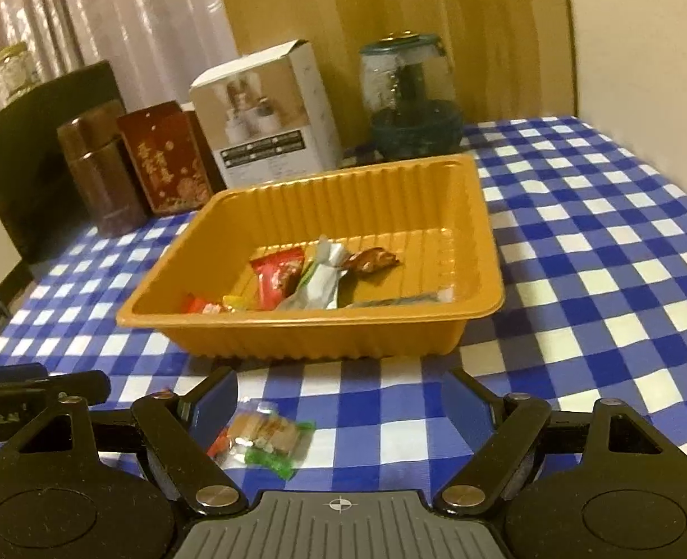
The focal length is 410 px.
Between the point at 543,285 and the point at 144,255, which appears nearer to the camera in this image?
the point at 543,285

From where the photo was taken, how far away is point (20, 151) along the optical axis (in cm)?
68.8

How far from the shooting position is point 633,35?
0.357 metres

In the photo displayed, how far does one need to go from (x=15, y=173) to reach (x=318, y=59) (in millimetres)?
733

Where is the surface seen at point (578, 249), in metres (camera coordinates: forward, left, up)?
(0.328, -0.207, 0.026)

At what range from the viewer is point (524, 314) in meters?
0.288

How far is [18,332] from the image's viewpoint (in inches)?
16.71

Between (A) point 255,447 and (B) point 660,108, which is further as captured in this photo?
(B) point 660,108

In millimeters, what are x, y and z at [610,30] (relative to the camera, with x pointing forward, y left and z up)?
(402, -358, 331)

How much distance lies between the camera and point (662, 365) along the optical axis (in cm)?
21.4

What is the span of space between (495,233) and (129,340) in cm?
36.9

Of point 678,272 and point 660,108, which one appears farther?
point 660,108

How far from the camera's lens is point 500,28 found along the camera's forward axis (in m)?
0.510

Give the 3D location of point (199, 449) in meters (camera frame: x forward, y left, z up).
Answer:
(0.069, 0.026, -0.031)

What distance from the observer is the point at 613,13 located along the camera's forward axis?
37.9 cm

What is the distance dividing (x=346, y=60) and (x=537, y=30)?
0.986 ft

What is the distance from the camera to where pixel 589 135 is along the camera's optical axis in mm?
506

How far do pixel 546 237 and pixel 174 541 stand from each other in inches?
14.91

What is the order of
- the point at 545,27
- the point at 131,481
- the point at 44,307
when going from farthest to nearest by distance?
the point at 545,27
the point at 44,307
the point at 131,481

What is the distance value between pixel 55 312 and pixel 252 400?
1.153 feet

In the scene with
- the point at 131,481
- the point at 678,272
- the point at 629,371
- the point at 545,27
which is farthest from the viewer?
the point at 545,27

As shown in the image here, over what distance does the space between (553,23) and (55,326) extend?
0.809 meters

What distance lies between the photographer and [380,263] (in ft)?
1.182
